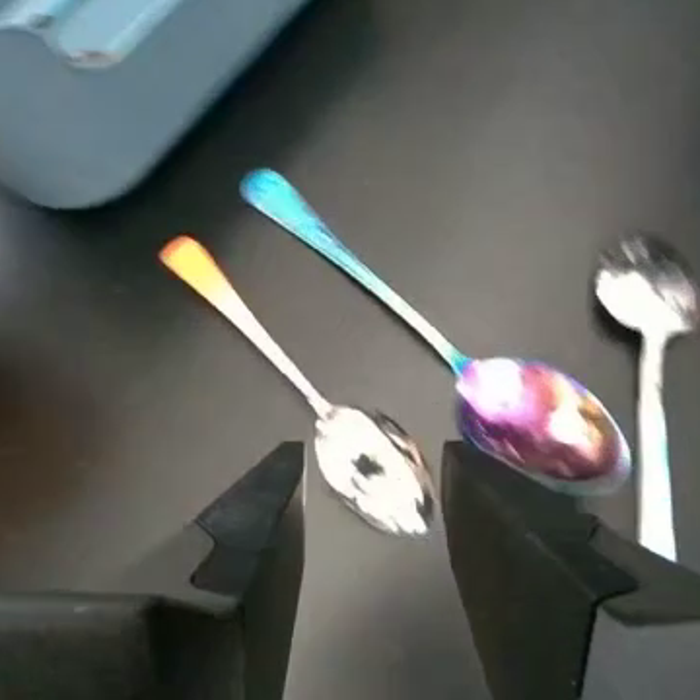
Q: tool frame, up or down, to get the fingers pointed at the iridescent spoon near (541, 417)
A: down
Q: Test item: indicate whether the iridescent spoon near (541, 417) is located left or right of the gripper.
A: right
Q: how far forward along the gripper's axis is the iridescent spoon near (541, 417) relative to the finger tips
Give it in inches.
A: 3.9 in
